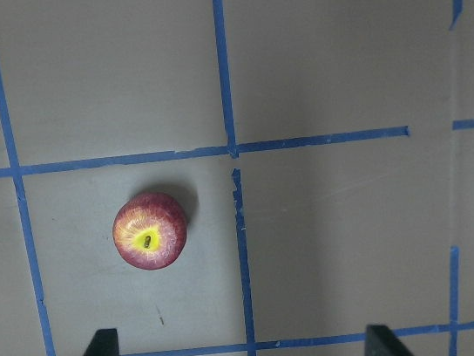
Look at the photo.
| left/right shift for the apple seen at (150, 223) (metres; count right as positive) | -0.070 |
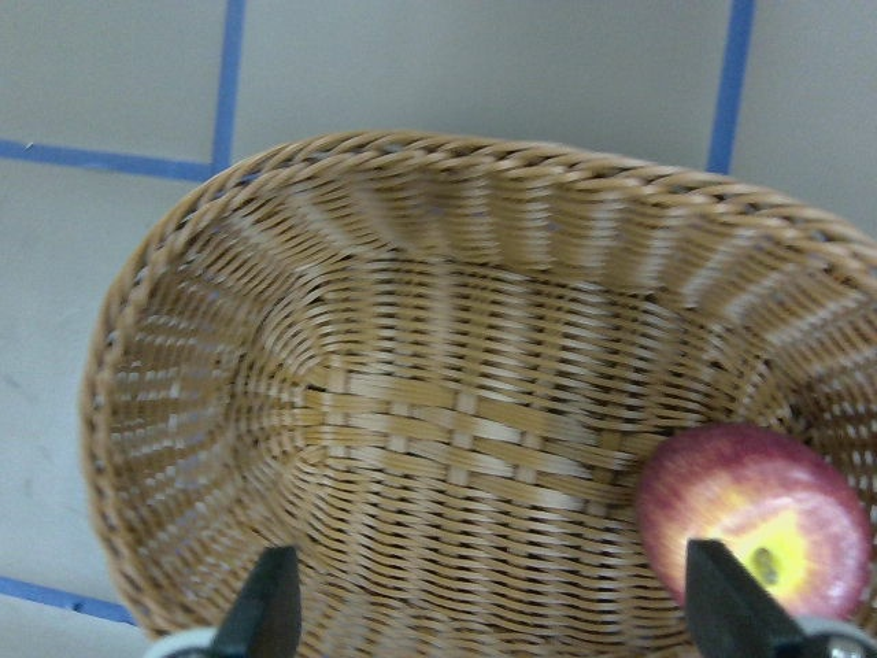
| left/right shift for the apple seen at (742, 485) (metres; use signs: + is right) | +0.096 |
